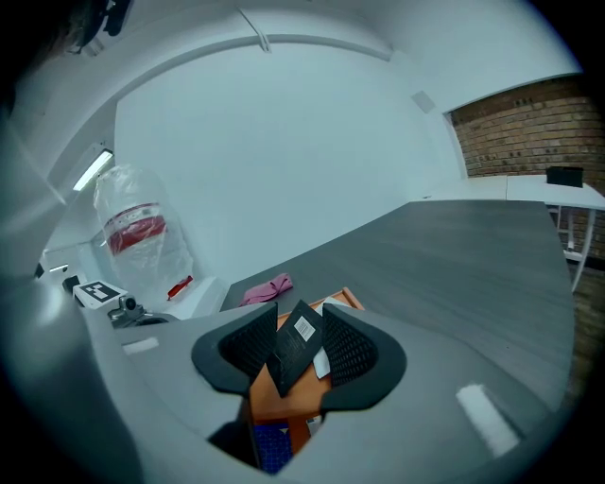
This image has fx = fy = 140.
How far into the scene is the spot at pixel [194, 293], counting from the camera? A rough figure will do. 40 centimetres
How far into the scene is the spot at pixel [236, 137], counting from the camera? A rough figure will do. 53 centimetres
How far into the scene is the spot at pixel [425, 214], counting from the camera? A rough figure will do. 53 centimetres
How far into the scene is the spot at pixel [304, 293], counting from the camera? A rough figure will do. 37 centimetres
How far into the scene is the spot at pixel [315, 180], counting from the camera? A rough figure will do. 64 centimetres
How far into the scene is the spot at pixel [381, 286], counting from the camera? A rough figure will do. 28 centimetres
